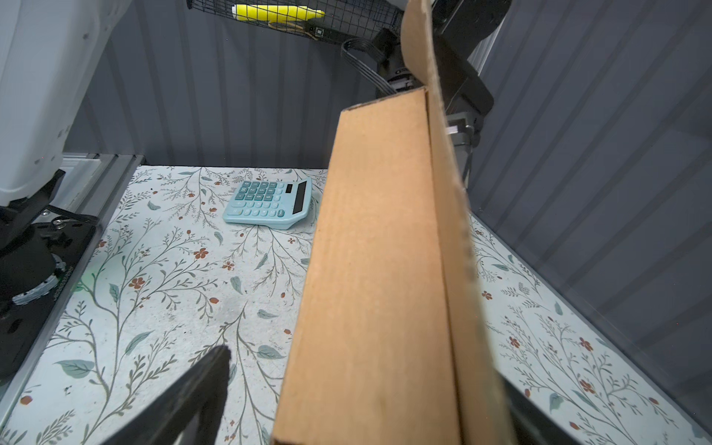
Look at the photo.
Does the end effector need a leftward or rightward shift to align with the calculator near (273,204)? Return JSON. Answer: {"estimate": "left"}
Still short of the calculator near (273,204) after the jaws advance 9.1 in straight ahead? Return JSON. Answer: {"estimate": true}
